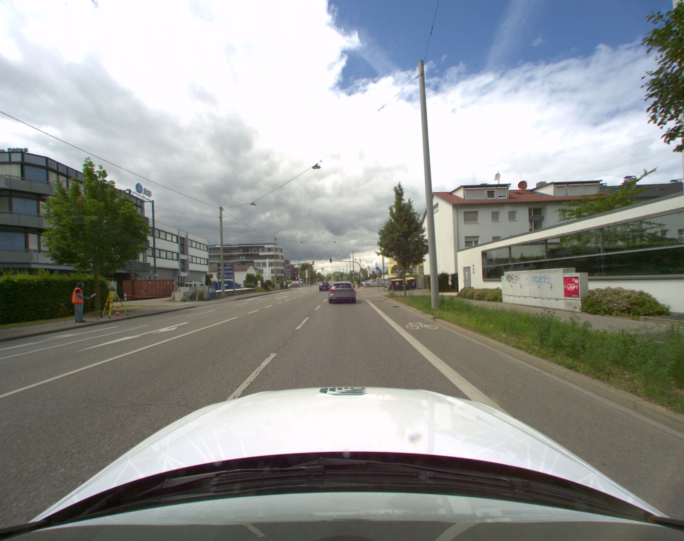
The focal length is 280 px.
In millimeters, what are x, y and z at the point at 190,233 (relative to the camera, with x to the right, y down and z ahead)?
(-33815, -8006, 63390)

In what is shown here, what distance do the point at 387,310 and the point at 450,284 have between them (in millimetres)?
15704

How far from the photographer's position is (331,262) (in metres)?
64.0

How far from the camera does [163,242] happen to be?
5245cm

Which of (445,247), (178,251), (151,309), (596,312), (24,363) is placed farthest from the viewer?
(178,251)

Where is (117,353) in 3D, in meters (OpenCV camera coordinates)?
(-4.73, 1.72, 5.88)

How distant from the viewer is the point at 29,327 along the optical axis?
1111 centimetres

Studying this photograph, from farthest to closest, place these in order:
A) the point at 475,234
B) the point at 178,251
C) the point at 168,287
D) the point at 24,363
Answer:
the point at 178,251 > the point at 168,287 > the point at 475,234 > the point at 24,363

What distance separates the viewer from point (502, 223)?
102 feet

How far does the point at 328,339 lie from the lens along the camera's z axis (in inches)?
280

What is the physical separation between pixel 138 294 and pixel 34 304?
71.5ft

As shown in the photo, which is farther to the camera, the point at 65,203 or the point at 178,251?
the point at 178,251

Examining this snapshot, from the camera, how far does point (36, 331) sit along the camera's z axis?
10.2 metres

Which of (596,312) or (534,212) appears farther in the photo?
(534,212)

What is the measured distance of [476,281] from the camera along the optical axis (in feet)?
71.8

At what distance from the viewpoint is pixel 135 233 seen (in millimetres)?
17931

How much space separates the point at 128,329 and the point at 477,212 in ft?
106

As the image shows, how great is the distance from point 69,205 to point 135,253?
13.7 ft

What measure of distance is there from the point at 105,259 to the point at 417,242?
2110cm

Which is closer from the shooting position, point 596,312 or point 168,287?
point 596,312

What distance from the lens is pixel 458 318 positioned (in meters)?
9.13

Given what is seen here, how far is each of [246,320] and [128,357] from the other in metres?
5.42

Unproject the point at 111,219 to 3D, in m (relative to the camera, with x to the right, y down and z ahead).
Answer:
(-15.41, -3.35, 18.93)
